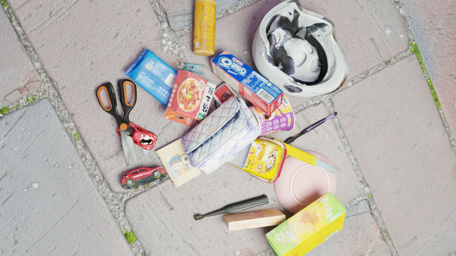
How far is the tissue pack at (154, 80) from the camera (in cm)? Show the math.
Opposite edges: (126, 70), (167, 103)
Real size across the line of sight ≈ 14.0 cm
Size in the image = sqrt((167 - 126)^2 + (103 - 70)^2) = 53 px
Focal length ≈ 330 px
Depth = focal length * real size / size in the image = 330 * 14.0 / 53 = 87.2 cm
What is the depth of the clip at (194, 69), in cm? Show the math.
Opposite edges: (184, 63), (204, 67)
Real size across the line of sight ≈ 5.5 cm
Size in the image = sqrt((204 - 184)^2 + (67 - 63)^2) = 20 px
Depth = focal length * real size / size in the image = 330 * 5.5 / 20 = 90.8 cm
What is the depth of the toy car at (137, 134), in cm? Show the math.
Opposite edges: (118, 128), (154, 146)
Real size across the line of sight ≈ 10.6 cm
Size in the image = sqrt((154 - 118)^2 + (146 - 128)^2) = 40 px
Depth = focal length * real size / size in the image = 330 * 10.6 / 40 = 87.5 cm
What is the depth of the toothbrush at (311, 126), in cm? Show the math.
Opposite edges: (285, 142), (337, 112)
Real size across the line of sight ≈ 17.6 cm
Size in the image = sqrt((337 - 285)^2 + (142 - 112)^2) = 60 px
Depth = focal length * real size / size in the image = 330 * 17.6 / 60 = 96.8 cm
